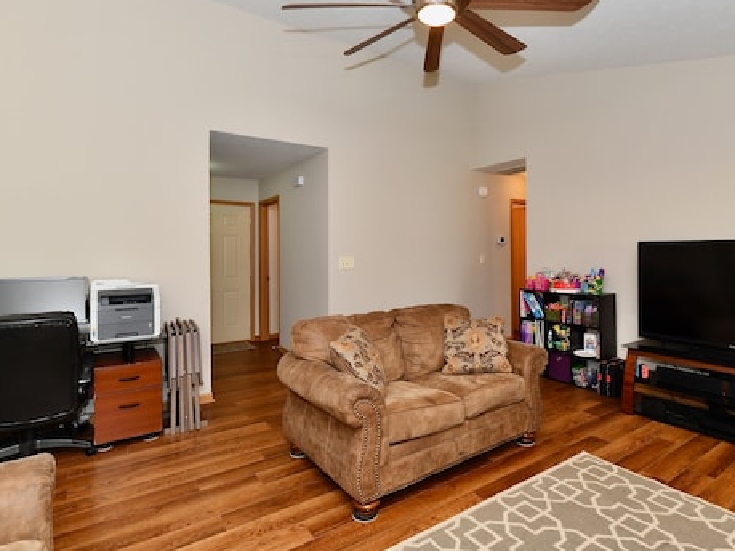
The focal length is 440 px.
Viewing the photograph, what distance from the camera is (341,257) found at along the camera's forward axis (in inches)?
184

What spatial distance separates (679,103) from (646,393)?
102 inches

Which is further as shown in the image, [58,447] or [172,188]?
[172,188]

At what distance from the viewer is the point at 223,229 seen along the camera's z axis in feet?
21.0

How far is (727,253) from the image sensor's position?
3131 mm

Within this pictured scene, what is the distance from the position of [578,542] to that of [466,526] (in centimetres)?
51

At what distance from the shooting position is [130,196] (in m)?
3.68

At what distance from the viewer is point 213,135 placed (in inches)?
162

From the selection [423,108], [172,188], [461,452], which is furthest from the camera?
[423,108]

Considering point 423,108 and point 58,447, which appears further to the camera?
point 423,108

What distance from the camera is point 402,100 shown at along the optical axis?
4.93m

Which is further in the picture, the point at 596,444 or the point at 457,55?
the point at 457,55

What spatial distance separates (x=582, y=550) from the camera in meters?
1.97

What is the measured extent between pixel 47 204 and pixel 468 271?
4.26m

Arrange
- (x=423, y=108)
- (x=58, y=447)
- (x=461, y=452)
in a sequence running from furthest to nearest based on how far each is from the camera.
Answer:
(x=423, y=108) → (x=58, y=447) → (x=461, y=452)

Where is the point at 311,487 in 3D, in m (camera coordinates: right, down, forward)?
(-0.31, 1.21, 2.63)

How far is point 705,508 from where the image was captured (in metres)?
2.22

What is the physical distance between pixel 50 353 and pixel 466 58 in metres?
4.28

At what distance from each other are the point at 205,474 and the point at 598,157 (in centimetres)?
432

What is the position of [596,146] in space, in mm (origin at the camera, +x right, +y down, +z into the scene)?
(2326, -1308, 4247)

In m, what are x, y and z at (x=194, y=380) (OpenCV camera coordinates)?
(-1.29, 0.79, 3.52)

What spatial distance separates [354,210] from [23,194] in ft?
8.80

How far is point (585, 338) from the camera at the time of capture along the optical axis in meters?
4.26
